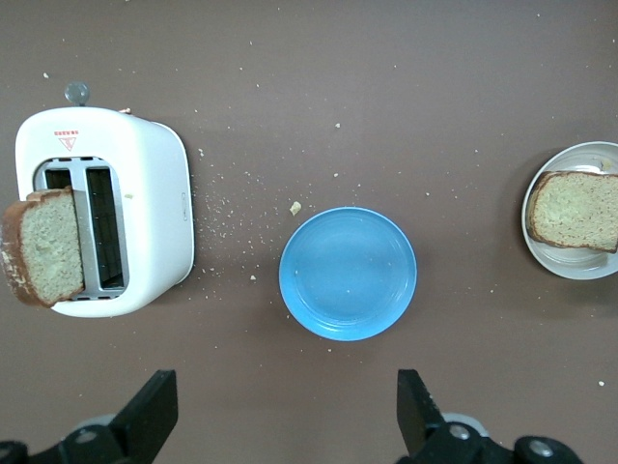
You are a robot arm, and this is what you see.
Operator: Facing the same way as the lens, would the toaster be off to your right or left?
A. right
B. left
Robot: B.
Operator: With the gripper at the image centre, which of its sides is less likely to bump the toaster, left or right?
A. right
B. left
Robot: A.
